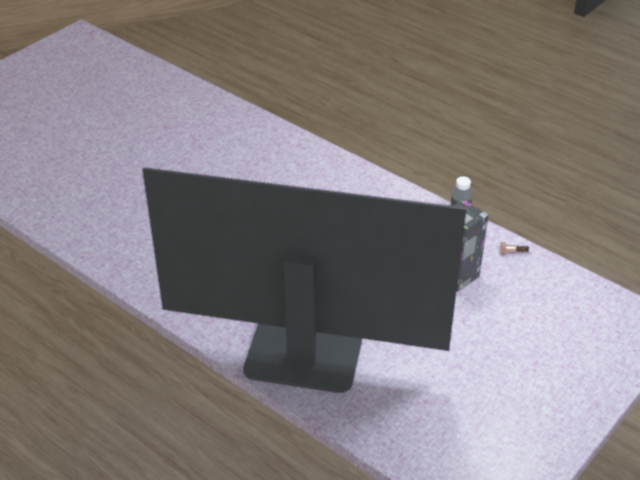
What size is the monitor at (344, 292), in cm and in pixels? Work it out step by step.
Physical size ≈ 57.5 cm
Edge pixels: (156, 269), (454, 306)
Apparent size = sqrt((454 - 156)^2 + (306 - 269)^2) = 300 px
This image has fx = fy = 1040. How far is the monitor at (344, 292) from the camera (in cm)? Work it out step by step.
Depth = focal length * physical size / apparent size = 1040 * 57.5 / 300 = 199.3 cm
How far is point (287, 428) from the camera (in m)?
2.815
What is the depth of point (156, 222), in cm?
193.3
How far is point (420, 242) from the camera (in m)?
1.838
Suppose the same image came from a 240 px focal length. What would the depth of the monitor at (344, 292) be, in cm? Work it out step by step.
Depth = focal length * physical size / apparent size = 240 * 57.5 / 300 = 46.0 cm
